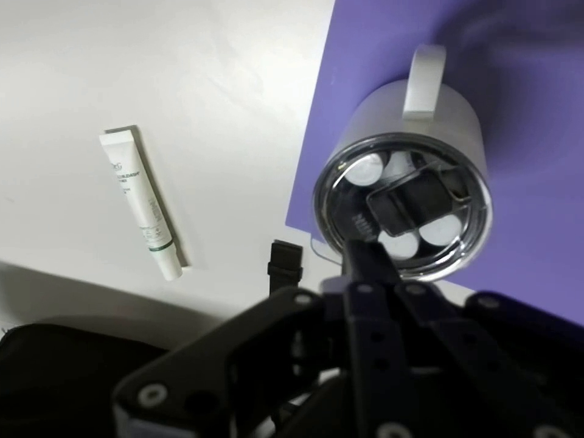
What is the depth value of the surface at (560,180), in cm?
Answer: 28.5
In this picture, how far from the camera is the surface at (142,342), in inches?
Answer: 20.5
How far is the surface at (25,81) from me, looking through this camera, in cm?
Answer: 37.1
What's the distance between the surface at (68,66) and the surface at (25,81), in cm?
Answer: 5.1
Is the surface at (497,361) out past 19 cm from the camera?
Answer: no
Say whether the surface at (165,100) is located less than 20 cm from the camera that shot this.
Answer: no
